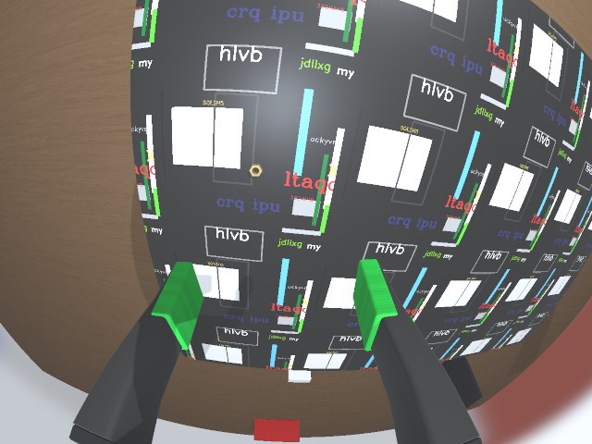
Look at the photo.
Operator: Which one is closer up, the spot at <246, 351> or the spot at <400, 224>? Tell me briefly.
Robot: The spot at <400, 224> is the nearer one.
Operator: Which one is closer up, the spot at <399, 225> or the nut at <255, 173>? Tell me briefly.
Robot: The nut at <255, 173> is the nearer one.
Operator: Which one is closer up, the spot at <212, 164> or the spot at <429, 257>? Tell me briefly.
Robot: The spot at <212, 164> is the nearer one.
